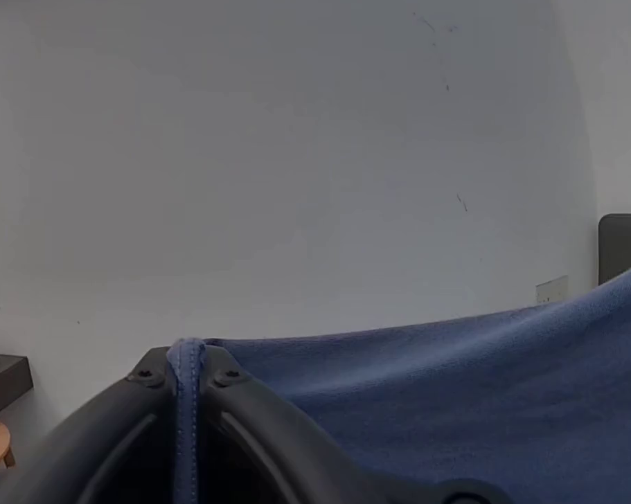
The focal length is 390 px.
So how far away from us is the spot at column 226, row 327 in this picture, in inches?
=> about 50.2 in
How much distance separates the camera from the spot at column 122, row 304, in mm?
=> about 1222 mm
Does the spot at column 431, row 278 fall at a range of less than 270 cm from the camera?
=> yes
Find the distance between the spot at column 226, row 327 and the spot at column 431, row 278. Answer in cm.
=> about 70.6 cm
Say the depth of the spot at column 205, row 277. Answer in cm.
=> about 124.5 cm
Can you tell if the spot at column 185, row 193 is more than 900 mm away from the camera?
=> yes
